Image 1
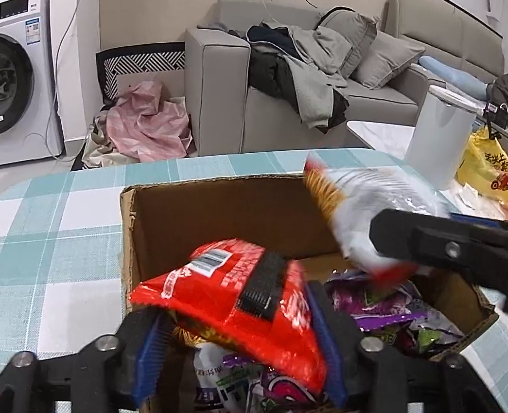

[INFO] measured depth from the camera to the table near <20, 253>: 0.316 m
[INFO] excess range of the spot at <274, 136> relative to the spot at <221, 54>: 0.404 m
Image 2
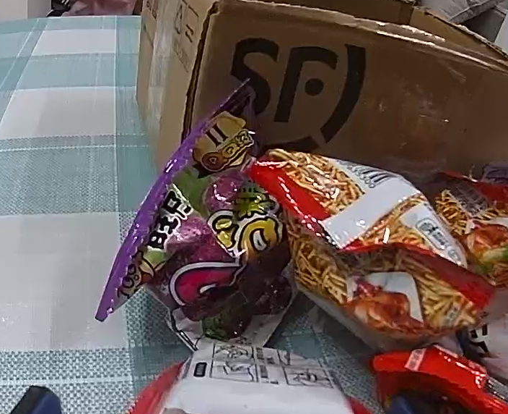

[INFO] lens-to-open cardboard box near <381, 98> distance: 0.230 m
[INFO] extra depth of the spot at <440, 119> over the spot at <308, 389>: 0.094 m
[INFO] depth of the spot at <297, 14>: 0.193 m
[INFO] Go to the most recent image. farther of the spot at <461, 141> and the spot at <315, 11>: The spot at <461, 141>
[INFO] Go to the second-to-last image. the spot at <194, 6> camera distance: 1.986 m
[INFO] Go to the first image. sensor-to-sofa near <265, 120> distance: 1.573 m
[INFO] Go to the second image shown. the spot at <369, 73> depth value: 0.219 m
